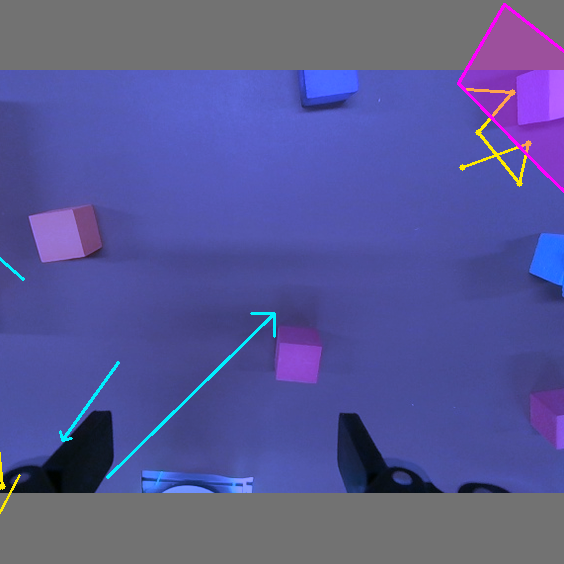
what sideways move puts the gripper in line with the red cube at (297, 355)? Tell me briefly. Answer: It's 0.074 meters to the right.
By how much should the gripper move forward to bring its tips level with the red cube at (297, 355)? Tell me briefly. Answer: Around 0.359 meters forward.
